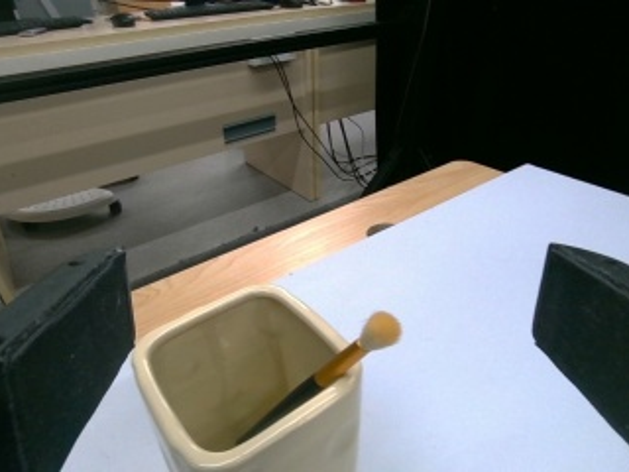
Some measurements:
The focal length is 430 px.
Query: What's the distance from my viewpoint to the spot at <75, 61>? Round it. Tell me briefly.
Result: That's 1.0 m.
Query: Depth check: which is nearer the camera, the small brush at <333, 372> or the spot at <89, 242>? Tell me briefly.
Result: The small brush at <333, 372> is closest.
Query: Where along the depth axis is the spot at <18, 22>, counting from the camera? Round it. Tell me briefly.
Result: Maybe 1.2 m.
Query: Quick one: depth of the spot at <103, 199>? Round it. Tell me briefly.
Result: I'd say 1.7 m.
